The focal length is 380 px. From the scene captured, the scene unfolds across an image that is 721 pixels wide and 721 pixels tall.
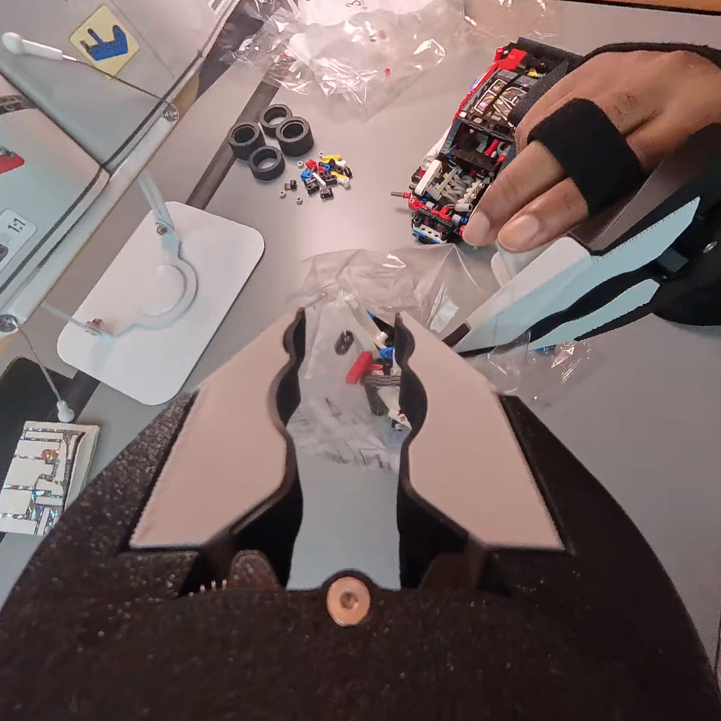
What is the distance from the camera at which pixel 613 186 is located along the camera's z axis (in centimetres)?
14.7

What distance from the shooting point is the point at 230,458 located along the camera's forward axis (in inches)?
3.04

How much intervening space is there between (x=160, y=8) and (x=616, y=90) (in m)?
0.314

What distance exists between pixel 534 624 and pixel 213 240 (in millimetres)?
475

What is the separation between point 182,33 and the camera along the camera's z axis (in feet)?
0.941

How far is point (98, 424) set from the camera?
15.34 inches

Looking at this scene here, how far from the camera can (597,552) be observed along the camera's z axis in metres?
0.063

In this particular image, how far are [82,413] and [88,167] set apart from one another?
0.261m

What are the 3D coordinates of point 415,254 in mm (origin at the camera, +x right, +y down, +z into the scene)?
(37, -74, 261)

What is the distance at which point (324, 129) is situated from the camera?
1.589 ft

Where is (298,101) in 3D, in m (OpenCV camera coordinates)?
(-0.085, -0.350, 0.505)

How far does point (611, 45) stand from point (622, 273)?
4.26 inches

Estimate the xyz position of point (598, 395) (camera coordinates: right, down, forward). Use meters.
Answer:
(0.212, 0.030, 0.346)

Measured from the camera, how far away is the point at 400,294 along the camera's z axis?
18.5cm

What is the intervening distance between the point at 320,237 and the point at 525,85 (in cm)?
25.8

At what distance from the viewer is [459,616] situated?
5.1 cm

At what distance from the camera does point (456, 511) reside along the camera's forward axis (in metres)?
0.069

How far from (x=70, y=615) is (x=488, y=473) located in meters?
0.071
